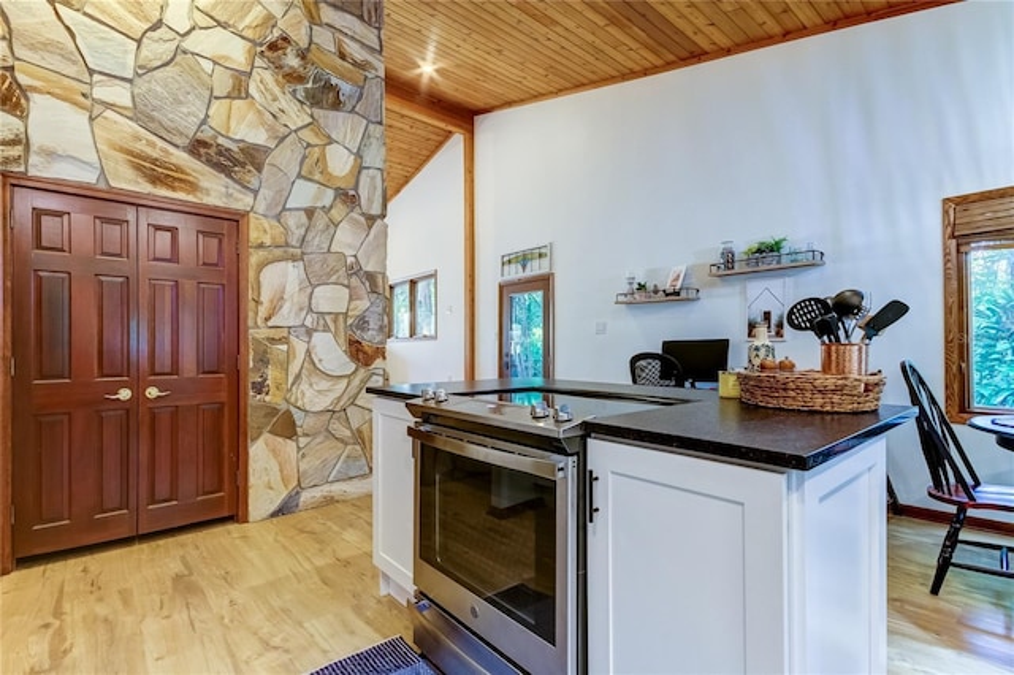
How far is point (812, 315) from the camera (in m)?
1.635
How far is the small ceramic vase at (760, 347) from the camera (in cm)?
167.5
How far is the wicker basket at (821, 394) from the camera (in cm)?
139.9
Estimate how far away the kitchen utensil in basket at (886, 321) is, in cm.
140.7
